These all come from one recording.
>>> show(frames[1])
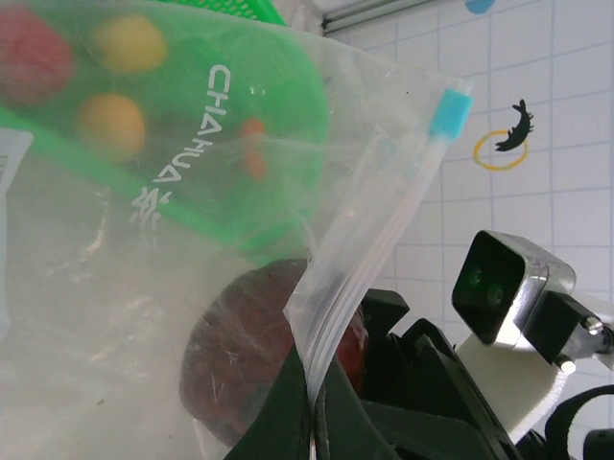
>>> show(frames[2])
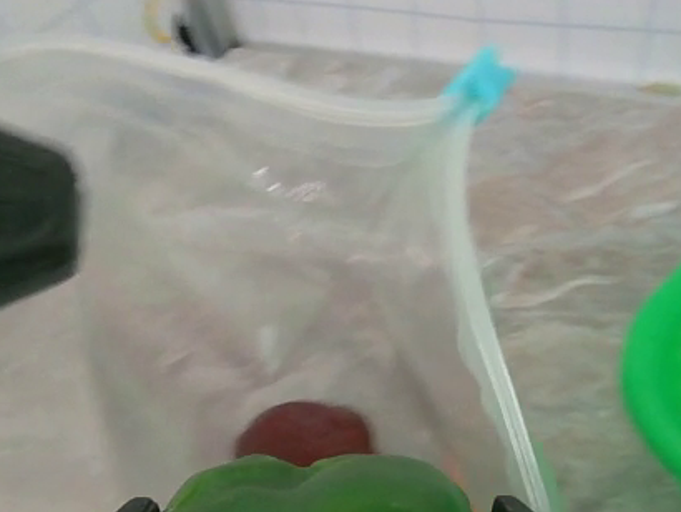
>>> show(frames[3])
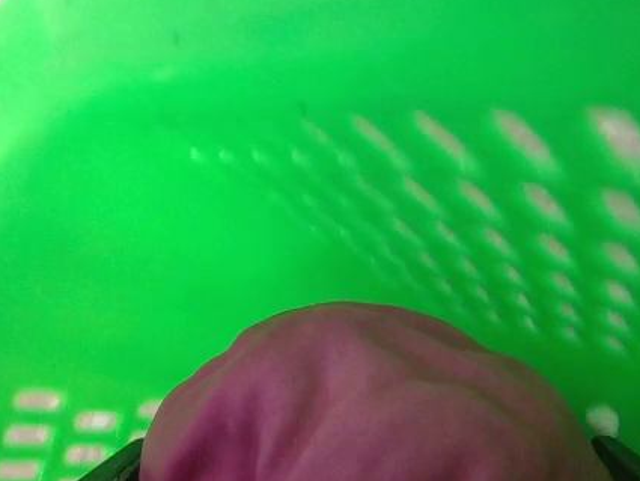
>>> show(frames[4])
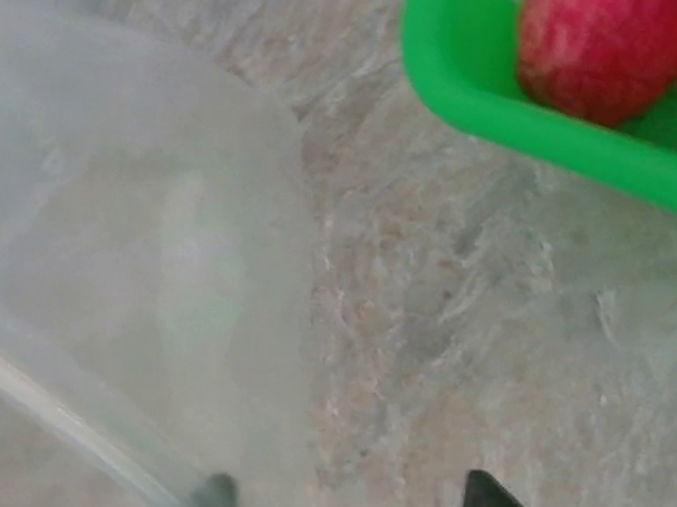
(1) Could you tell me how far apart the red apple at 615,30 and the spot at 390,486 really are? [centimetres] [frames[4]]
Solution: My estimate is 22.6 cm.
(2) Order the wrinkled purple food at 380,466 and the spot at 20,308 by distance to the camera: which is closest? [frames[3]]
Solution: It's the wrinkled purple food at 380,466.
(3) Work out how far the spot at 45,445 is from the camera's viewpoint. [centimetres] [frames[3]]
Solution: 11.6 cm, roughly.
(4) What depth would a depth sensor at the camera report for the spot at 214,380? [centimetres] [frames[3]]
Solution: Somewhere near 7.3 cm.
